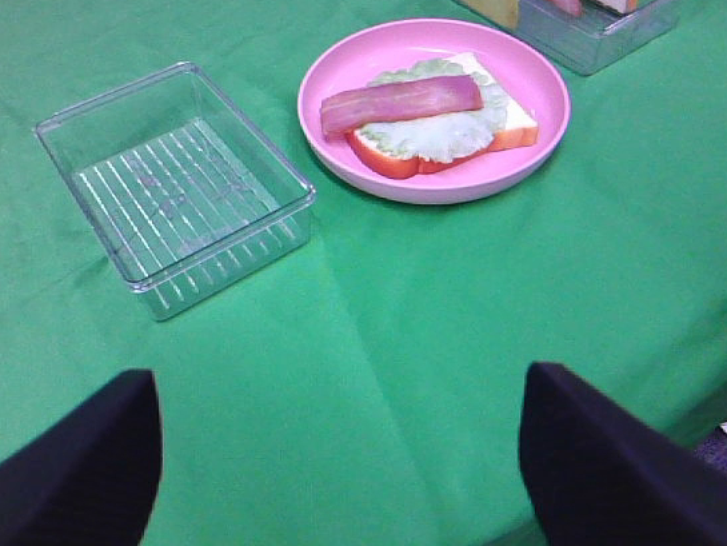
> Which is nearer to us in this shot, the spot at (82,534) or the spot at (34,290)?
the spot at (82,534)
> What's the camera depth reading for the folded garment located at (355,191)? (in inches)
no folded garment in view
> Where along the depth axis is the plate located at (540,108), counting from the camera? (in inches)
approx. 20.7 inches
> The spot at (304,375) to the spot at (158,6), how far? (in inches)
approx. 18.2 inches
